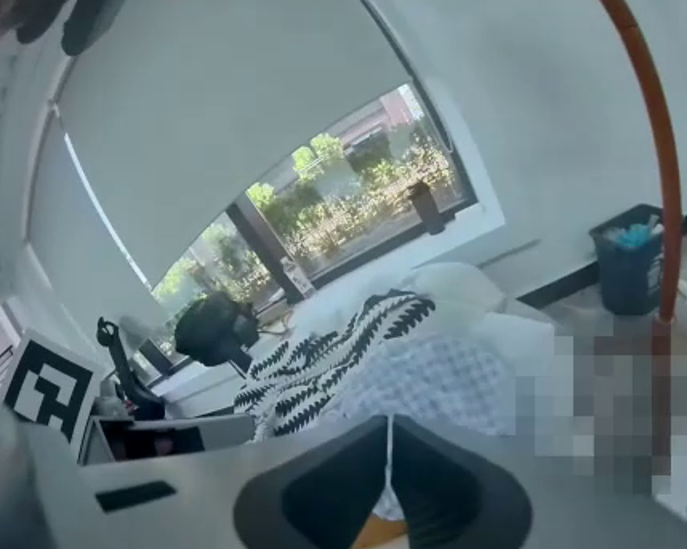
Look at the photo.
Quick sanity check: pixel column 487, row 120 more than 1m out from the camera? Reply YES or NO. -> NO
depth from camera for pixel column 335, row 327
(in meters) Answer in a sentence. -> Pixel column 335, row 327 is at a depth of 0.700m.
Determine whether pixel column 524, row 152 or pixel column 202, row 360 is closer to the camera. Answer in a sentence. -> Depth-wise, of pixel column 524, row 152 and pixel column 202, row 360, the nearer is pixel column 524, row 152.
